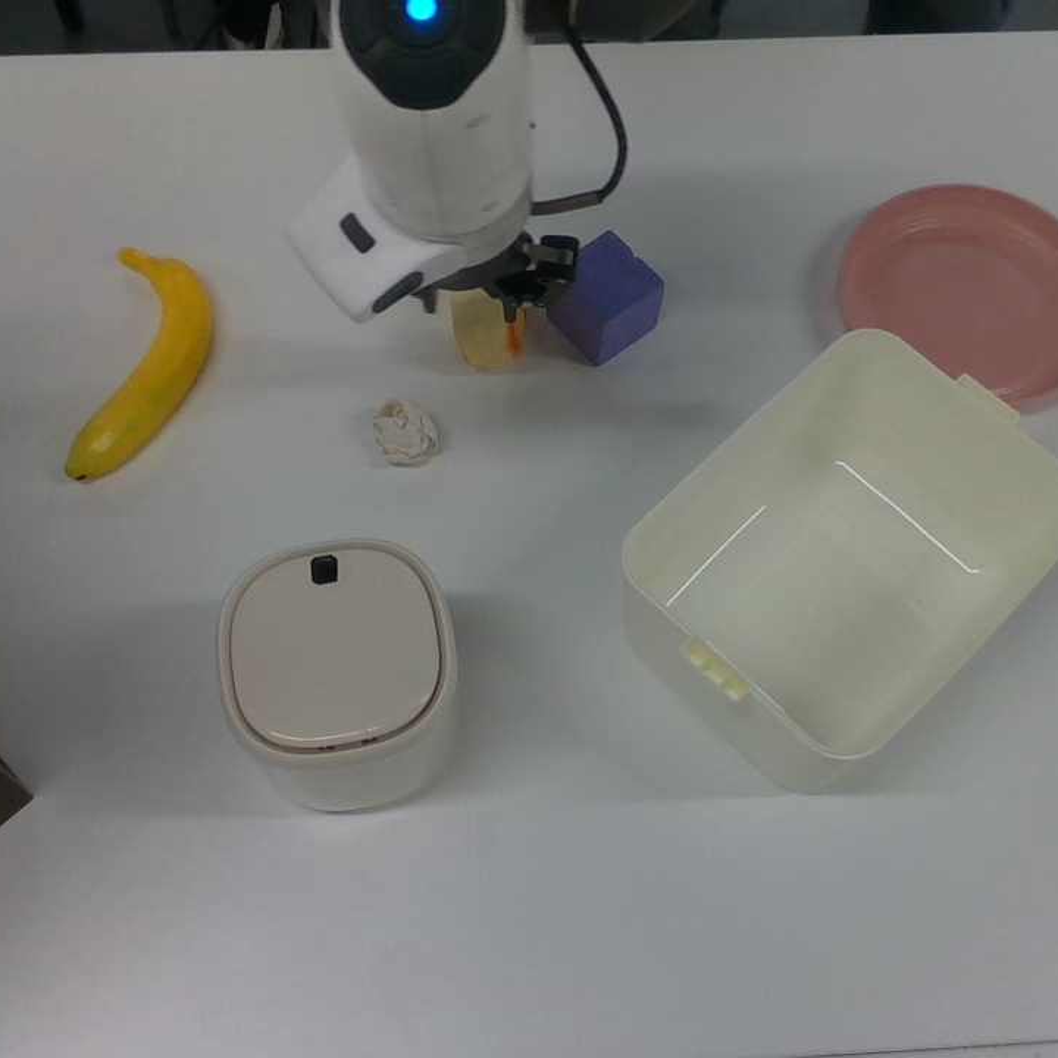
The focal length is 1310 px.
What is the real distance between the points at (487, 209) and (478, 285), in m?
0.110
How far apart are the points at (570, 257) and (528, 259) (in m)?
0.027
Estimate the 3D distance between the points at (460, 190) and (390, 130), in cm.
5.5
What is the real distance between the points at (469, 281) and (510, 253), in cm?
2.8
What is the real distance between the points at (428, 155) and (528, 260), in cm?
21.3
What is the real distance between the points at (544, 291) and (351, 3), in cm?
29.8
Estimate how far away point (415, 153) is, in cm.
55.9
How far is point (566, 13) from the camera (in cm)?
60.3
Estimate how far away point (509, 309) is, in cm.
85.2
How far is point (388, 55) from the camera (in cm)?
52.5
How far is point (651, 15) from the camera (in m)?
0.599
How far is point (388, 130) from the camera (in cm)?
54.9
